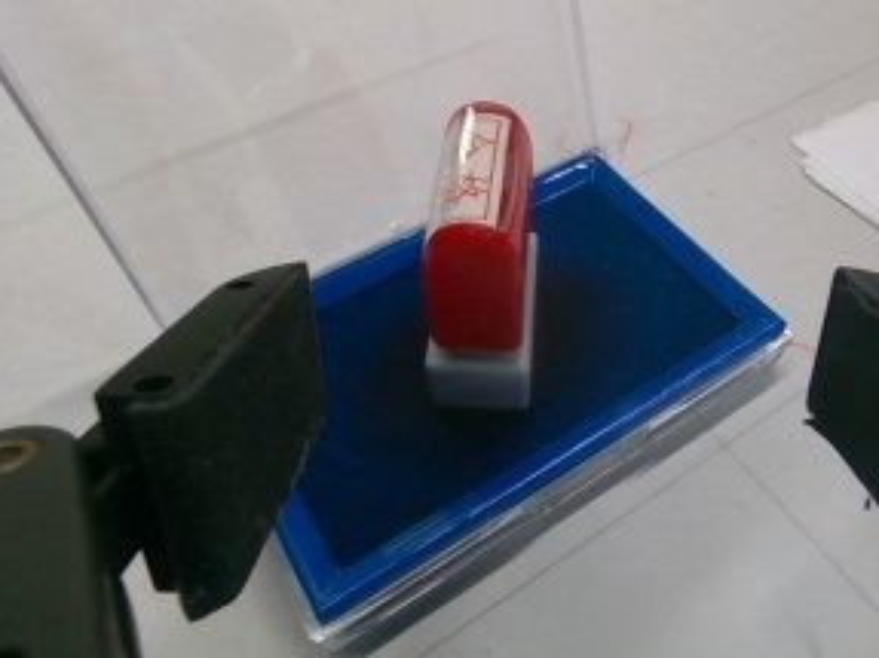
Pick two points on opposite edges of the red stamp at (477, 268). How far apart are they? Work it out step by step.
True size ~ 6.8 cm
Edge pixels: (474, 405), (481, 102)
Apparent size = sqrt((481 - 474)**2 + (405 - 102)**2) = 303 px
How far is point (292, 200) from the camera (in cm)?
19.7
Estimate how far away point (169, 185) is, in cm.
17.1
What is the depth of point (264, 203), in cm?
19.3
